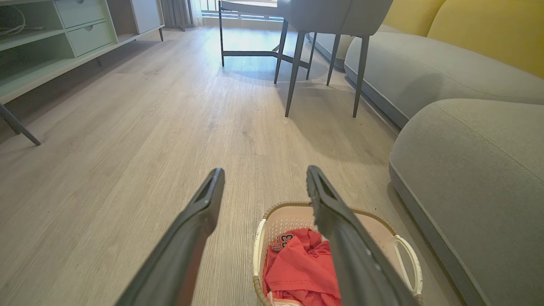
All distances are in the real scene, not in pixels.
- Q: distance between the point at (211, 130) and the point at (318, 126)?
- 0.527 meters
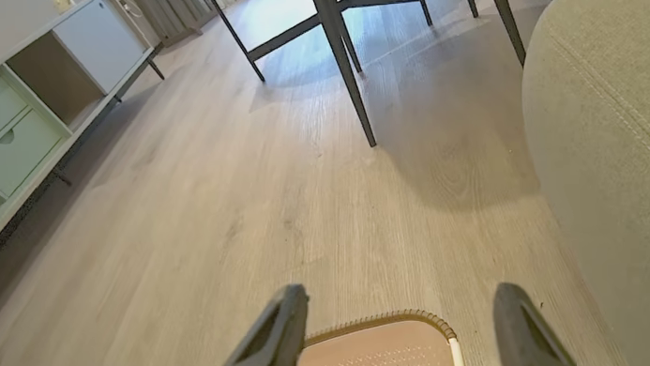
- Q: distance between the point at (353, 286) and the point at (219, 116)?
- 1.193 meters
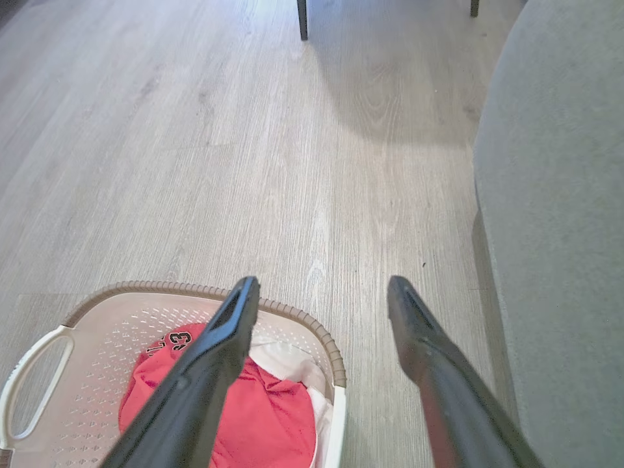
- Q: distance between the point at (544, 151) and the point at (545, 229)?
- 0.056 meters
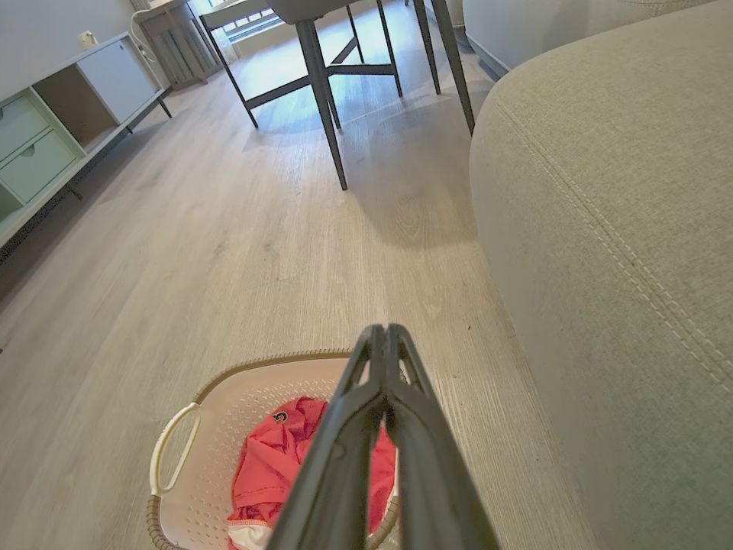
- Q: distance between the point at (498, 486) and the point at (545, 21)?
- 0.885 meters
